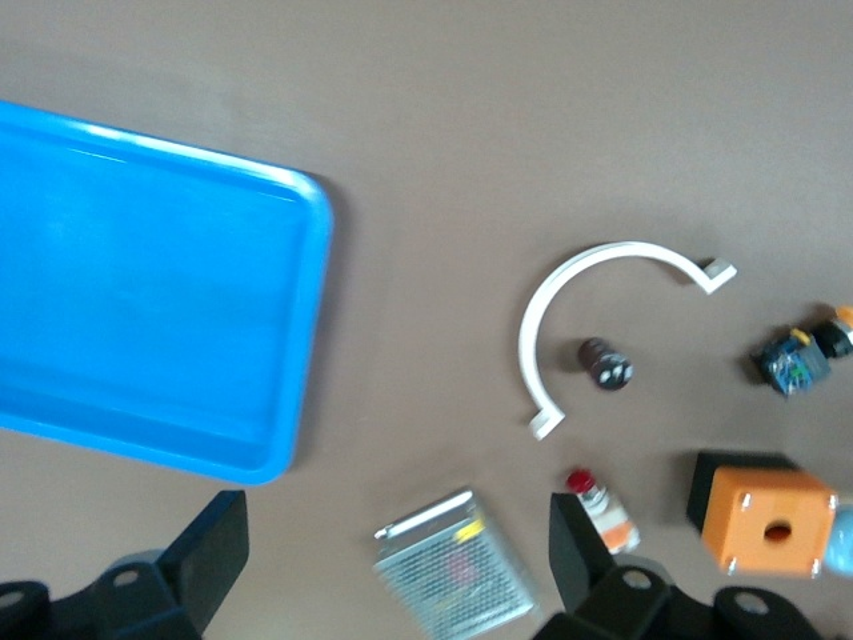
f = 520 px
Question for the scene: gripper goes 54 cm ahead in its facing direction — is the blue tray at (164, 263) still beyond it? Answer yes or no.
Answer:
No.
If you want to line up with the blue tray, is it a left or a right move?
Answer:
Left.
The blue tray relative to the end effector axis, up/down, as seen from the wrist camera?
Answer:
Up: 9.1 cm.
